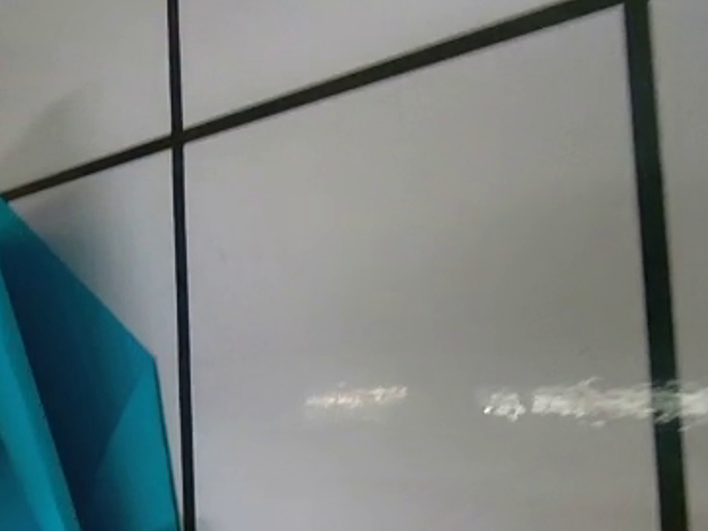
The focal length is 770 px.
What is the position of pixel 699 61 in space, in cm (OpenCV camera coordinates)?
(4.9, -2.9, 12.1)

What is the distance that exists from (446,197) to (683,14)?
0.04 meters

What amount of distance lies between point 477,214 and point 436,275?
0.041 feet

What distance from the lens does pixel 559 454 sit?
0.411ft

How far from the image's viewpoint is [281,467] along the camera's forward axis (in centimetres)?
15.5

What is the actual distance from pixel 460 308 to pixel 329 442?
0.122 feet

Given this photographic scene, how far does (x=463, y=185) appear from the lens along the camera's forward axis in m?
0.14

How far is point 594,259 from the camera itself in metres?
0.13

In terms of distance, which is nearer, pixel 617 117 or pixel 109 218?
pixel 617 117

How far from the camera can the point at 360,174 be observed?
0.495 ft

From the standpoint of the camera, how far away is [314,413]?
0.15 meters

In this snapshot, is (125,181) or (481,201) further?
(125,181)

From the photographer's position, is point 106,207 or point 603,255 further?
point 106,207

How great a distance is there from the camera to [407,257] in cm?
14.4

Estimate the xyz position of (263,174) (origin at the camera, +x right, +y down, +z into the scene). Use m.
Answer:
(-0.019, -0.019, 0.164)

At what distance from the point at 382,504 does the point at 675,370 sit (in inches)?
2.19

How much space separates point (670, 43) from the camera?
123 mm
